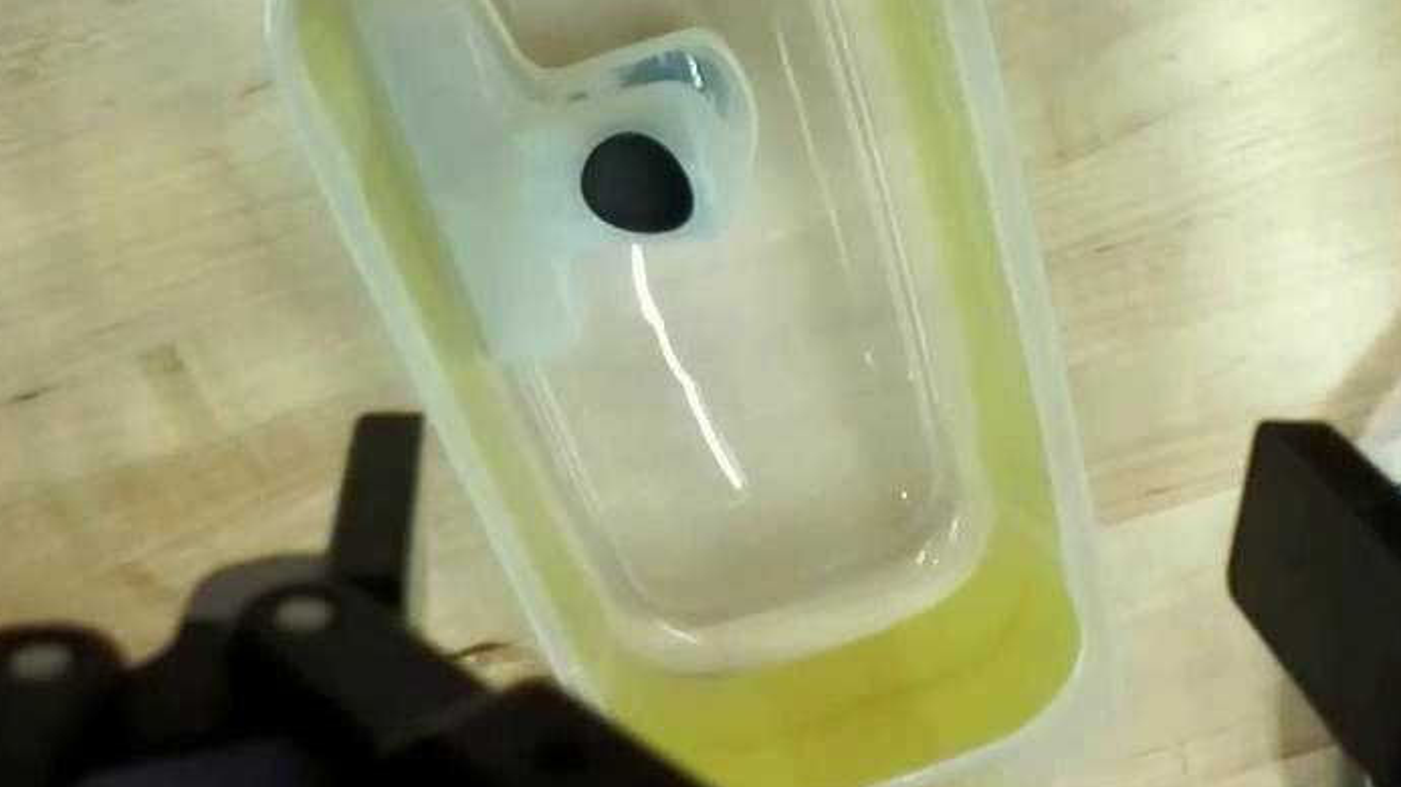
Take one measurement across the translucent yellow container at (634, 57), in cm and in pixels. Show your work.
True span ~ 14.3 cm
Edges: (404, 357), (1025, 213)
Apparent span = sqrt((1025 - 404)**2 + (357 - 213)**2) = 637 px
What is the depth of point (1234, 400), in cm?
36.6
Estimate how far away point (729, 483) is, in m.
0.363
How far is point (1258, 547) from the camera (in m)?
0.158
